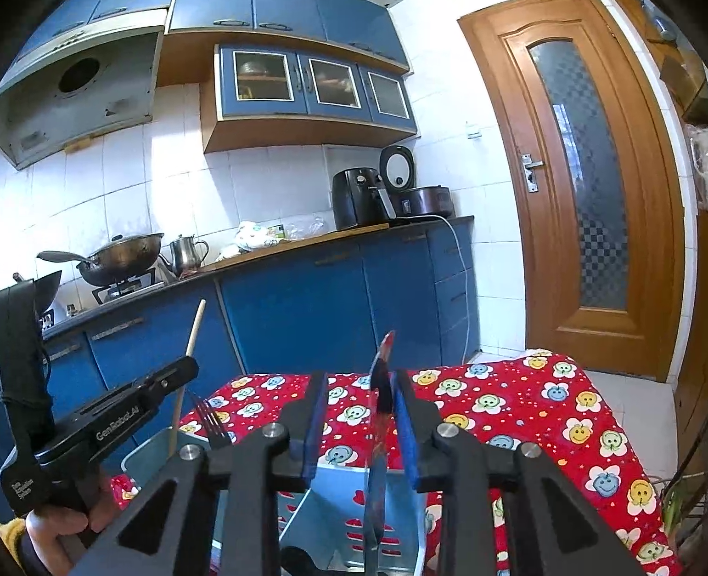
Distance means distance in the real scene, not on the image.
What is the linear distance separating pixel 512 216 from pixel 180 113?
1.64m

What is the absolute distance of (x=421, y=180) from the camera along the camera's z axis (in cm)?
153.0

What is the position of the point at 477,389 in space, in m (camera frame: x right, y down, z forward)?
(0.153, 0.123, 0.309)

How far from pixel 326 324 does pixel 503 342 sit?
3.548 feet

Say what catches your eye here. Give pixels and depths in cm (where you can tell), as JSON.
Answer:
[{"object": "light blue slotted utensil caddy", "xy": [403, 520], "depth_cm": 10.6}, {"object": "fork", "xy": [210, 424]}, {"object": "red flower-print cloth", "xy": [518, 401], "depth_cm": 26.3}, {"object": "knife", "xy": [378, 447]}]

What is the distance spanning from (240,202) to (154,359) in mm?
822

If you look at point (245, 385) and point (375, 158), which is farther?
point (375, 158)

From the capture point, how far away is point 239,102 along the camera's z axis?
81.7 centimetres

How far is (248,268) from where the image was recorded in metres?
0.70

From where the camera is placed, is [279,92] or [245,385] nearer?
[245,385]

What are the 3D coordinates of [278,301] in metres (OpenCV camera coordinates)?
(-0.206, 0.035, 0.751)

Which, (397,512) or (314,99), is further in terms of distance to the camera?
(314,99)

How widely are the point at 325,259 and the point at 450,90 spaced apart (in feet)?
3.96

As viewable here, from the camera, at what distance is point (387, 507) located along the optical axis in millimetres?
110

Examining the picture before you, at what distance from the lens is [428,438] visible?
0.07 m

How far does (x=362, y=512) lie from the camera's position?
121mm

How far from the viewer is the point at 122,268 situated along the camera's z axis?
24.30 inches

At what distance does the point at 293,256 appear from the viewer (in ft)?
2.54
